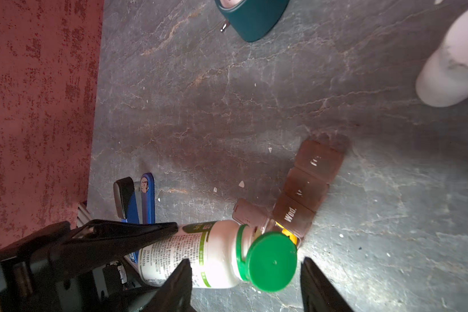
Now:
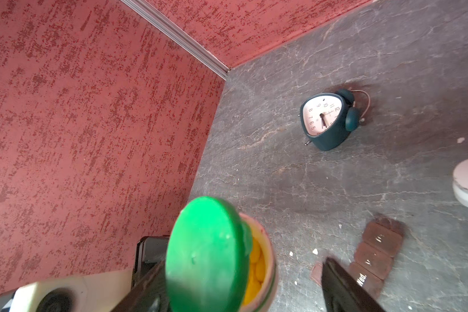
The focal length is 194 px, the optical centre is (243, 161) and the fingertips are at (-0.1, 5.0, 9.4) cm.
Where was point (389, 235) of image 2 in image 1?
[327, 155]
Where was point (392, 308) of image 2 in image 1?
[321, 239]
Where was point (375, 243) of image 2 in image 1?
[309, 167]
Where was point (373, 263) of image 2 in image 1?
[305, 194]
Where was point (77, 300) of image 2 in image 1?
out of view
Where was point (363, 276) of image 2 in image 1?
[293, 210]
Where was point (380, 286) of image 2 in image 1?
[312, 219]
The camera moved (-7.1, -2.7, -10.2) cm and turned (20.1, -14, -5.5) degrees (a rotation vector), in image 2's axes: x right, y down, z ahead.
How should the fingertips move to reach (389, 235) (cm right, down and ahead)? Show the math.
Match in image 1: (327, 155)
Lens distortion: small
With the camera's turn undone = (327, 155) rotated by (-20.1, 14, 5.5) degrees = (397, 243)
Parallax in x = 397 − 389 = 8 px, too small to triangulate
Depth ≈ 24.5 cm
Right of the camera ≈ 18.5 cm
Down from the camera ≈ 8.8 cm
Offset = (right, down, depth) − fingertips = (18.5, 8.8, 24.5) − (-0.1, 5.0, 9.4) = (18.6, 3.8, 15.1) cm
Between the fingers? no
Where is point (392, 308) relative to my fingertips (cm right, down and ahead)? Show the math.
Match in image 1: (321, 239)
Lens distortion: small
With the camera's turn undone = (321, 239) rotated by (-20.1, 14, 5.5) degrees = (402, 375)
Parallax in y = 375 − 308 = 67 px
Pixels from centre = 375 − 161 = 214 px
Depth = (focal length × move down − pixels from centre × move ahead) ÷ parallax = (194 × (-2.7) − 214 × (-10.2)) ÷ 67 = (-523.8 − (-2182.8)) ÷ 67 = 1659 ÷ 67 = 24.8 cm
Right of the camera ≈ 19.1 cm
Down from the camera ≈ 17.8 cm
Offset = (right, down, depth) − fingertips = (19.1, 17.8, 24.8) − (-0.1, 5.0, 9.4) = (19.2, 12.8, 15.4) cm
Between the fingers? no
